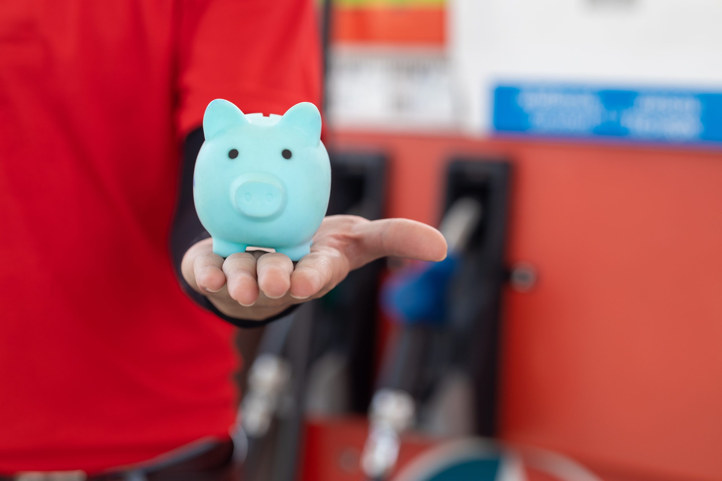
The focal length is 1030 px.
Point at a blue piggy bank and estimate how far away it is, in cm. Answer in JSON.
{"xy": [262, 179], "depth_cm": 56.0}
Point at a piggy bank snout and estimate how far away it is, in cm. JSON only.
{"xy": [258, 197], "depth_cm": 55.8}
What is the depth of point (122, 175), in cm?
78.5
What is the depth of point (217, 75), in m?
0.72
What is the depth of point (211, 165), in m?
0.58
